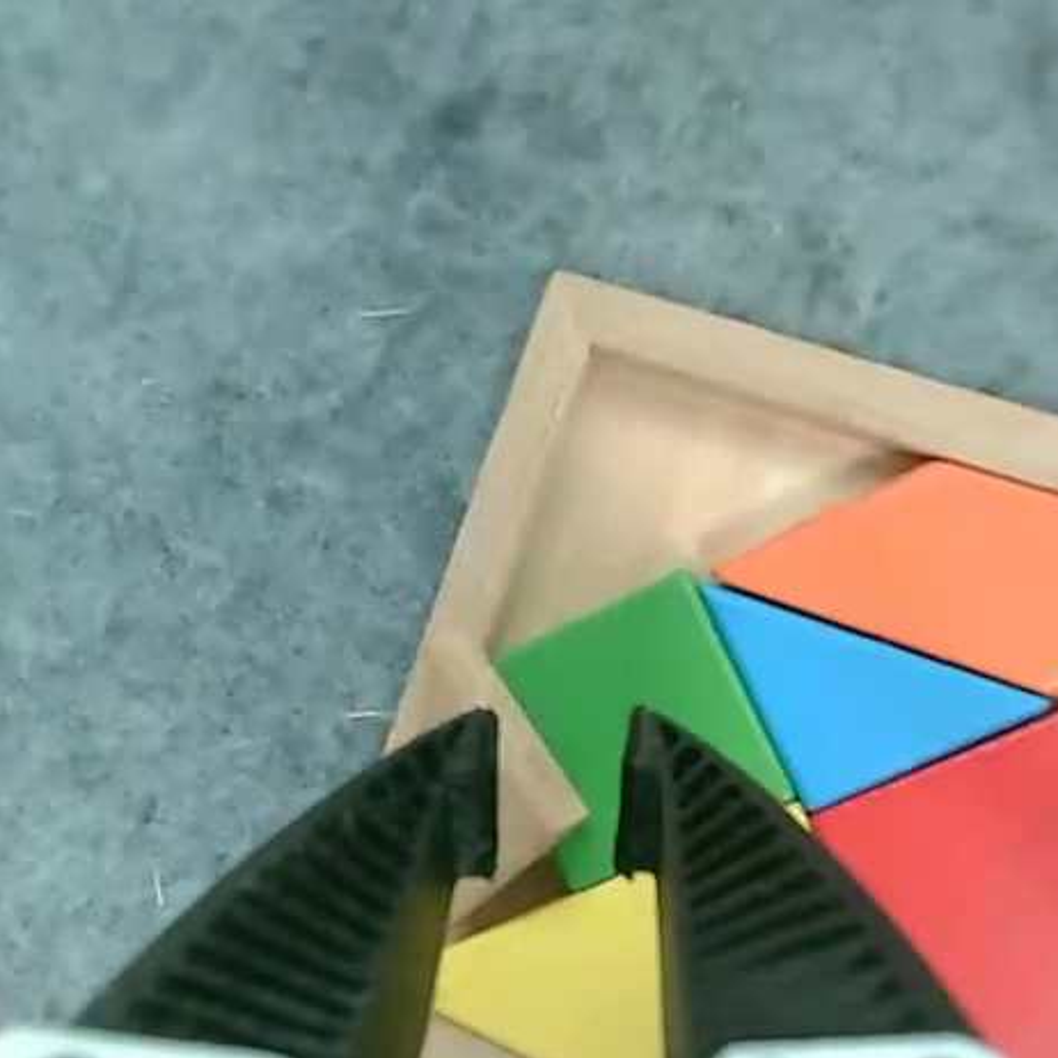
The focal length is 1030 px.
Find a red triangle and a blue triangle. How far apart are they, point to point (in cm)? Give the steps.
Red triangle: at (1052, 859), depth ≈ 13.2 cm
Blue triangle: at (857, 711), depth ≈ 14.0 cm
Difference across the image ≈ 2.9 cm
Depth difference = 14.0 - 13.2 = 0.8 cm
Total distance = √(difference across the image² + depth difference²) = √(2.9² + 0.8²) = 3.0 cm
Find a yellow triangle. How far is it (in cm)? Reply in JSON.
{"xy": [557, 983], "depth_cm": 14.9}
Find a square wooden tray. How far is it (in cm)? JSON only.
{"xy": [669, 433], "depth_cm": 15.6}
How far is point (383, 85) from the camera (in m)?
0.17
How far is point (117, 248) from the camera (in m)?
0.19
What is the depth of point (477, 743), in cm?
11.7
